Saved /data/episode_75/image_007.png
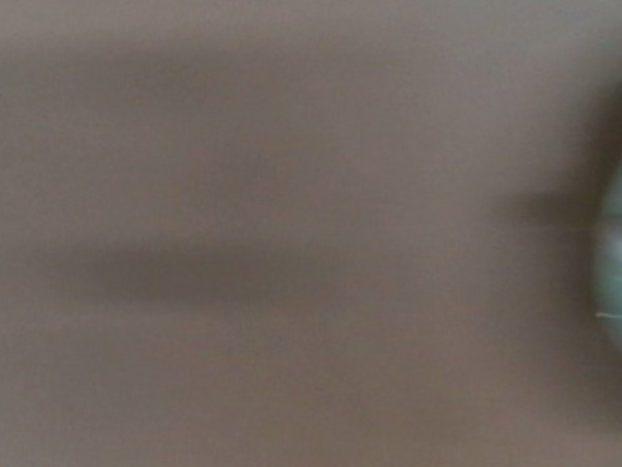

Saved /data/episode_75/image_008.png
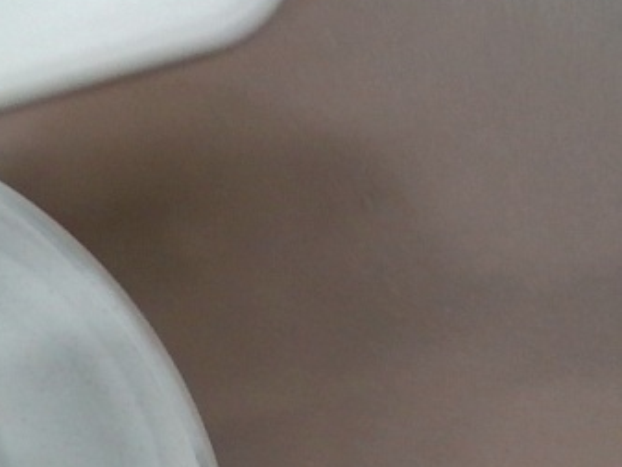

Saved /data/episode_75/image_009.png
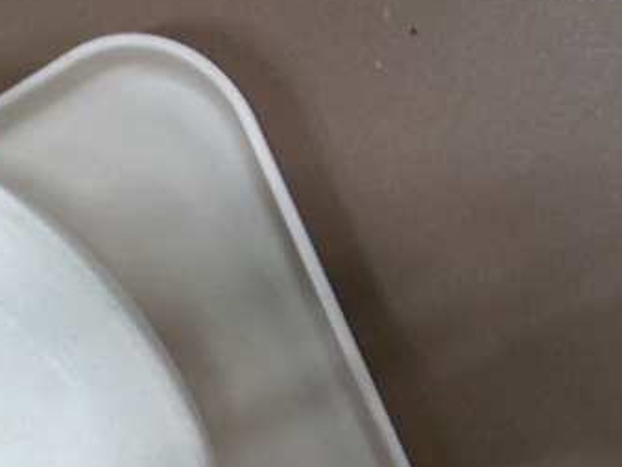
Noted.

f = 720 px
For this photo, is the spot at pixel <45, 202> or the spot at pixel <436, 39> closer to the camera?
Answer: the spot at pixel <436, 39>
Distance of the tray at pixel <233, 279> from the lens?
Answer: 0.182 m
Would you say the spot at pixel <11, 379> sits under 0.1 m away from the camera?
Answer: no
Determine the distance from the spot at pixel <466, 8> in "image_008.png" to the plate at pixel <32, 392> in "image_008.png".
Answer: 0.164 m
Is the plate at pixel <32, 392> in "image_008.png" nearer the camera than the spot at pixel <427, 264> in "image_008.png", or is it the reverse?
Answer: the plate at pixel <32, 392> in "image_008.png"
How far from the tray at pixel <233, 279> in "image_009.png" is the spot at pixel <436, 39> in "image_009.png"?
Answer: 0.075 m
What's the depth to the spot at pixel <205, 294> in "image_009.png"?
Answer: 0.184 m
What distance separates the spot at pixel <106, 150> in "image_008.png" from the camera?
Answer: 0.236 m
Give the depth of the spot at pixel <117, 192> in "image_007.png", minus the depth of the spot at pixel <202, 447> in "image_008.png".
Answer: 0.226 m
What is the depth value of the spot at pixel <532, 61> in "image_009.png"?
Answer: 0.163 m
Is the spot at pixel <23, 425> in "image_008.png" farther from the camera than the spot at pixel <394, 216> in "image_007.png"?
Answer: no
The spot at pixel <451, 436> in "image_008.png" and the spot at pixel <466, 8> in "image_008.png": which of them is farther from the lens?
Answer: the spot at pixel <451, 436> in "image_008.png"
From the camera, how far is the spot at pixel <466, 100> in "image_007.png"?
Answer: 0.359 m
